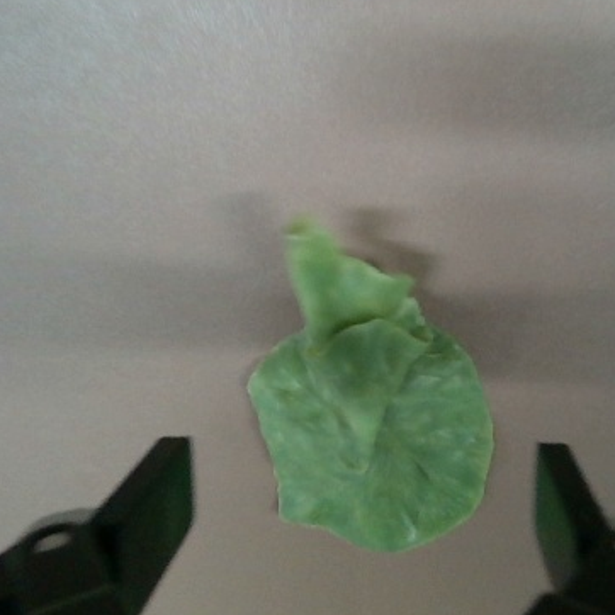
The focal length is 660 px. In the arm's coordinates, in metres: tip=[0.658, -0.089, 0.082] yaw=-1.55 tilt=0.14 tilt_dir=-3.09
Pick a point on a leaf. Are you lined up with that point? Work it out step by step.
Leaf: at (367, 423)
Where the gripper would land: (376, 364)
Error right in the picture ≈ -0.004 m
Error up in the picture ≈ -0.027 m
Picture right, in the arm's axes = (cos(yaw), sin(yaw)) = (cos(-1.55), sin(-1.55)) = (0.021, -1.000)
Picture up, in the arm's axes = (-sin(yaw), cos(yaw)) = (1.000, 0.021)
Move = error right × picture right + error up × picture up = -0.004 × (0.021, -1.000) + (-0.027) × (1.000, 0.021) = (-0.027, 0.003) m
Goal = tip + move = (0.658, -0.089) + (-0.027, 0.003) = (0.631, -0.086) m
Distance to move = √((-0.027)² + 0.003²) = 0.027 m
Lined up (within 0.02 m)? 0.027 ≥ 0.02, so no
